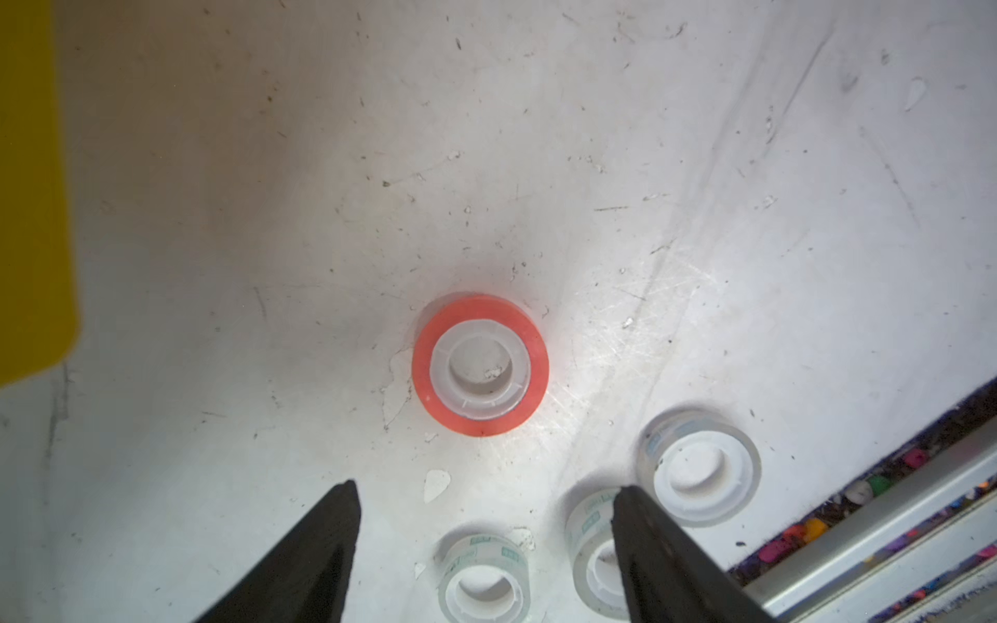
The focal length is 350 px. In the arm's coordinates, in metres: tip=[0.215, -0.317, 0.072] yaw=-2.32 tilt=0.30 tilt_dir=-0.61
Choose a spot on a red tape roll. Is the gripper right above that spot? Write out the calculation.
Red tape roll: pixel (475, 308)
Where the gripper would land: (495, 417)
Gap right in the image ≈ -0.008 m
Gap up in the image ≈ 0.041 m
Image right, in the arm's axes = (cos(yaw), sin(yaw)) = (cos(-2.32), sin(-2.32)) = (-0.681, -0.732)
Image up, in the arm's axes = (-sin(yaw), cos(yaw)) = (0.732, -0.681)
Move = gap right · image right + gap up · image up = -0.008 · (-0.681, -0.732) + 0.041 · (0.732, -0.681) = (0.035, -0.022) m
Goal = tip + move = (0.215, -0.317) + (0.035, -0.022) = (0.250, -0.339) m
Distance to move = √(0.035² + (-0.022)²) = 0.041 m
Lined up (within 0.02 m)? 0.041 ≥ 0.02, so no
